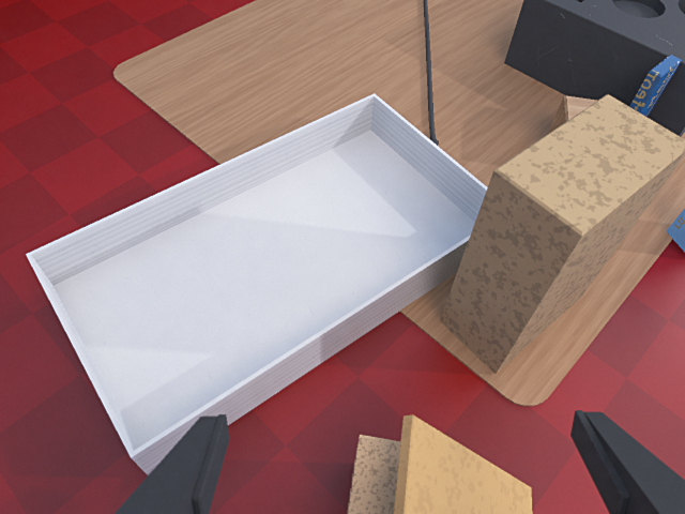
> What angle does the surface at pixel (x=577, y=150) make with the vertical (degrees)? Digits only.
90
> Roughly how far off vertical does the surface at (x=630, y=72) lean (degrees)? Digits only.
0
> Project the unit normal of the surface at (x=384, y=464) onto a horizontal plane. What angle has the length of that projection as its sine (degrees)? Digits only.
0
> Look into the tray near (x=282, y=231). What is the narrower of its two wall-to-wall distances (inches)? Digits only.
4
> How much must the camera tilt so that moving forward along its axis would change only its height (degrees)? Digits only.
36
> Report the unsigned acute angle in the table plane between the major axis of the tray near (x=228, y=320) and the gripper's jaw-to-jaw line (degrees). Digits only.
37
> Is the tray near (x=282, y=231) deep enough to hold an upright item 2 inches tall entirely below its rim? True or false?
False
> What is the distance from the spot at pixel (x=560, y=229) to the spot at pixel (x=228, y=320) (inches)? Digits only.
6
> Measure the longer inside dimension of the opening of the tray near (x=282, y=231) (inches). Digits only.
8
